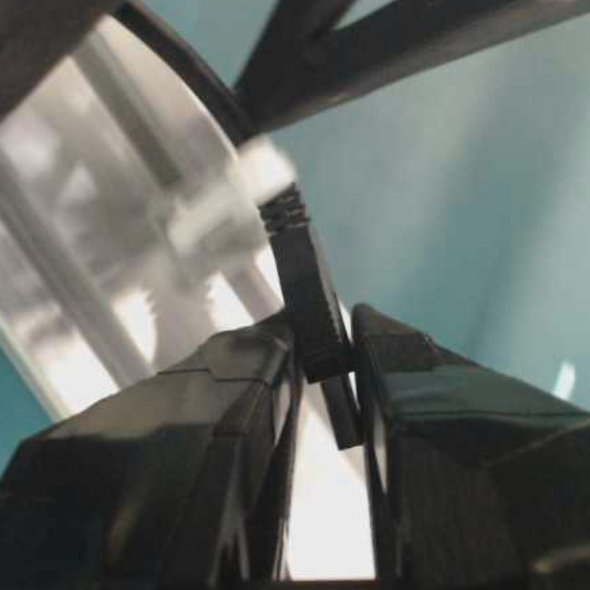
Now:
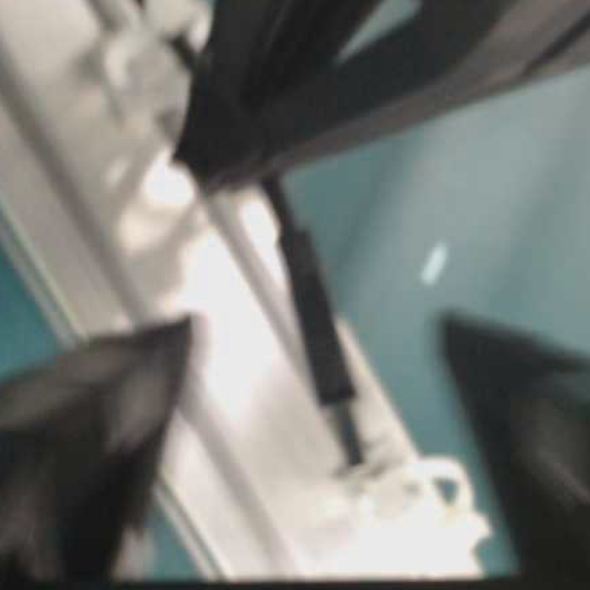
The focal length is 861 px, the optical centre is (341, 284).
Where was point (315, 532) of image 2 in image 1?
out of view
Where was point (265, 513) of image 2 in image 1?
out of view
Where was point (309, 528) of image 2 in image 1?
out of view
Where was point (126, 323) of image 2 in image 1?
hidden
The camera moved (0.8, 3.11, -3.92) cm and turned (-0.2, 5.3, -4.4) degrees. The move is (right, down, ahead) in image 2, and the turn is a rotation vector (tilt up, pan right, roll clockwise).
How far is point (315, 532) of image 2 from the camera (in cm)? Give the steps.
Same point in image 1: out of view, so can't triangulate
Estimated depth ≈ 21.3 cm
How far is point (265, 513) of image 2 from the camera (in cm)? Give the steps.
Same point in image 1: out of view, so can't triangulate
Estimated depth ≈ 20.8 cm
